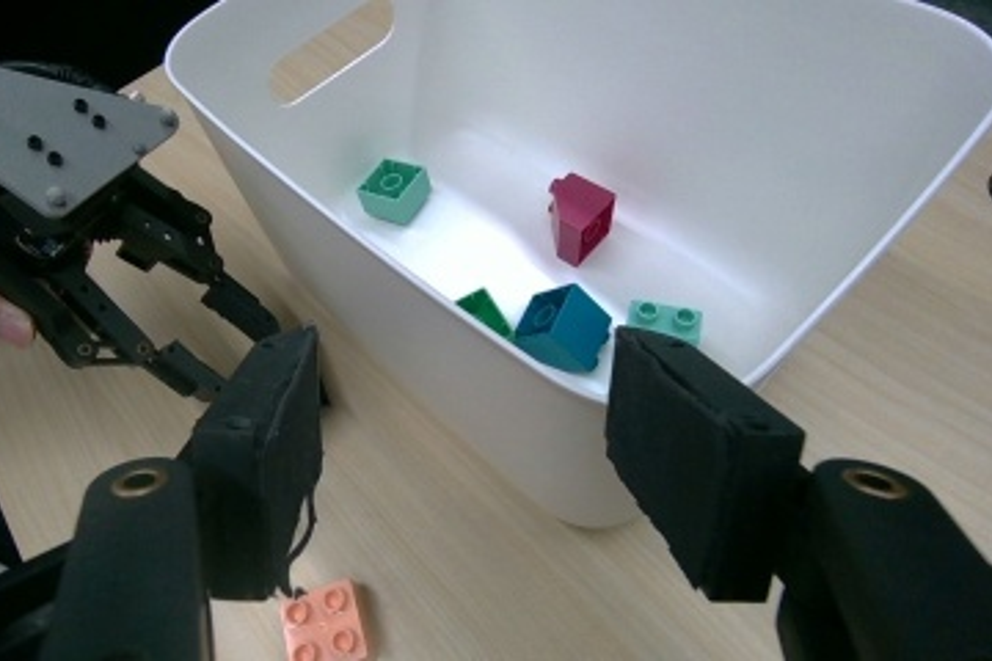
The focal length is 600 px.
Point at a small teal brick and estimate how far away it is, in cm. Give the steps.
Position in the image: (566, 323)
Opposite edges: (526, 306), (602, 344)
Size in the image = √((602 − 526)² + (344 − 306)²) = 85 px
Real size ≈ 4.2 cm
Depth = focal length × real size / size in the image = 600 × 4.2 / 85 = 29.6 cm
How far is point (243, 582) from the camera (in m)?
0.077
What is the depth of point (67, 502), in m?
0.309
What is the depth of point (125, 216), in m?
0.260
